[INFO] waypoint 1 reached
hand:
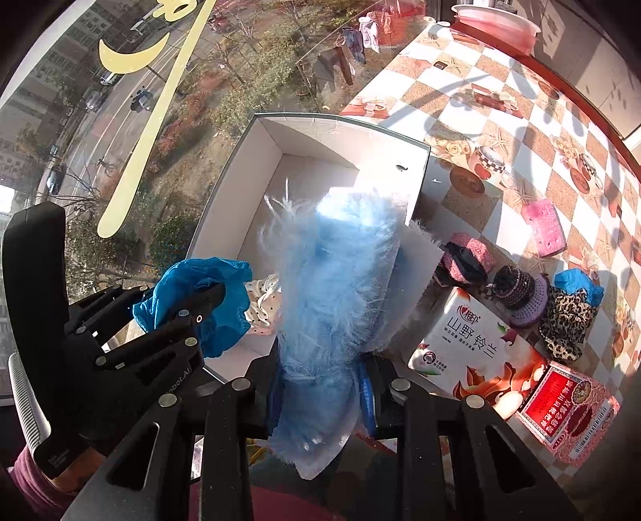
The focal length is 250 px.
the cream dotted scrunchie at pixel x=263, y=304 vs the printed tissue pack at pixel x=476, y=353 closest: The printed tissue pack.
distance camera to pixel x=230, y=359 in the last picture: 273 millimeters.
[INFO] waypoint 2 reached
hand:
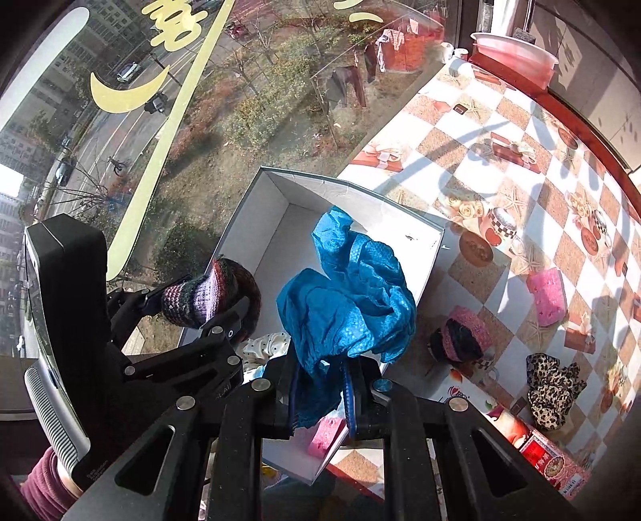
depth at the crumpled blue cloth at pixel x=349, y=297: 92 millimeters.
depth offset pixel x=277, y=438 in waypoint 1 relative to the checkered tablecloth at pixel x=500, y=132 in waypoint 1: -161 millimeters.
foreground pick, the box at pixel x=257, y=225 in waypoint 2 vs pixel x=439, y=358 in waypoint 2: Pixel x=439, y=358 in waypoint 2.
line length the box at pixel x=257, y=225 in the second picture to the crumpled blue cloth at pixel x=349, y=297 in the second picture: 226 millimeters.
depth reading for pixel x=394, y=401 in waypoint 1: 72 millimeters.
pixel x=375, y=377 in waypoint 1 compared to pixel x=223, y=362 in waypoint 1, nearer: Pixel x=375, y=377 in waypoint 1.
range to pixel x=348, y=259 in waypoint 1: 93 millimeters.
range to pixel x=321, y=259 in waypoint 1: 98 millimeters.
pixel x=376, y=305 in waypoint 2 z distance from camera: 91 millimeters.
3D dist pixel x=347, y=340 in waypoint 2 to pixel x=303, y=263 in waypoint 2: 241 millimeters.
